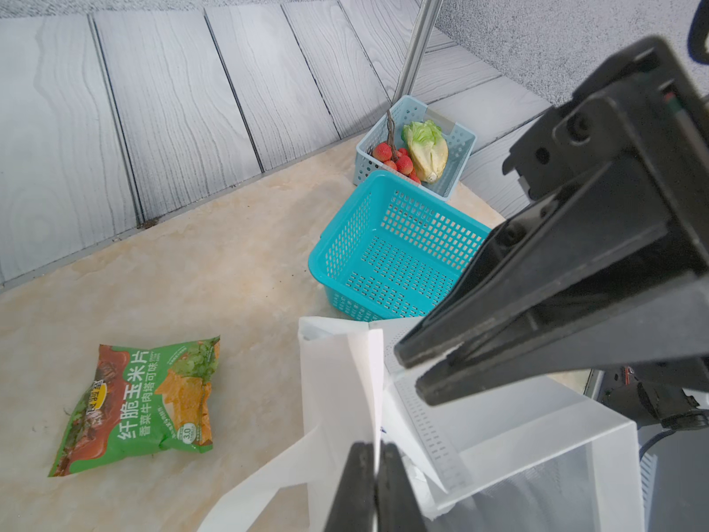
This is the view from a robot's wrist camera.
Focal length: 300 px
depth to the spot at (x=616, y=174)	0.070m
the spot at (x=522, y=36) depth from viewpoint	0.622m
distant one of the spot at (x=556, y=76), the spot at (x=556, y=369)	the spot at (x=556, y=76)
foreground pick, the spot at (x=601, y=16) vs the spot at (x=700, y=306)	the spot at (x=700, y=306)
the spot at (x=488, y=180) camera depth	0.778m
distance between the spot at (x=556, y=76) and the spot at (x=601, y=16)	0.097m
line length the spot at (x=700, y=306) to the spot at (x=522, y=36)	0.763m
